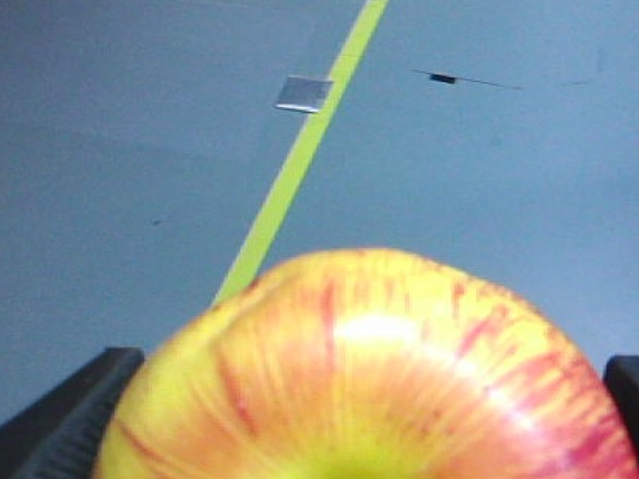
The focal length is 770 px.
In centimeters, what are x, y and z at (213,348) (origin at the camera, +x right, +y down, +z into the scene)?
(-1.4, 1.4, 10.0)

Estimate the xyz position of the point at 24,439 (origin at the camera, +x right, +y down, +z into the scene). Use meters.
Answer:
(-0.037, 0.025, 0.103)

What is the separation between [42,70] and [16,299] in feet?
2.357

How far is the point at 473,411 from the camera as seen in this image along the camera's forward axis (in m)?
0.093

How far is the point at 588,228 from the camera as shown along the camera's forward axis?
58.00 inches

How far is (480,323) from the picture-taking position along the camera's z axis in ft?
0.323

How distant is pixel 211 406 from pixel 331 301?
2.0 cm

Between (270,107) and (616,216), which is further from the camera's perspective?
(270,107)

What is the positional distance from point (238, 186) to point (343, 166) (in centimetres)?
23.5

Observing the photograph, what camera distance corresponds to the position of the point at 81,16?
2.172m

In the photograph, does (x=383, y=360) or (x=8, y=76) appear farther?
(x=8, y=76)

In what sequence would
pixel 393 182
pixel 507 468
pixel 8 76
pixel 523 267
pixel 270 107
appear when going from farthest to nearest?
pixel 8 76
pixel 270 107
pixel 393 182
pixel 523 267
pixel 507 468

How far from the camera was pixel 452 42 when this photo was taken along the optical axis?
6.126 ft

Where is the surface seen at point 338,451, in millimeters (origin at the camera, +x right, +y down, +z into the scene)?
(2, 26, 94)

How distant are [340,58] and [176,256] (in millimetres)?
666

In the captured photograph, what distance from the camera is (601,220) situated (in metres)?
1.480

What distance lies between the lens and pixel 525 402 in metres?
0.094

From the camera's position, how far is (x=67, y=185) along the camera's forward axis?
1785 mm

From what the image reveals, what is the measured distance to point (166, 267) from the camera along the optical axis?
5.241 feet

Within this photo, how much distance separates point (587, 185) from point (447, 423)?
1545mm

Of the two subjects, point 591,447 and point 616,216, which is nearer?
point 591,447

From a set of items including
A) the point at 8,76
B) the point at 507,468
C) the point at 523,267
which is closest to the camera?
the point at 507,468

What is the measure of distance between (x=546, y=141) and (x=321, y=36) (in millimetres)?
668
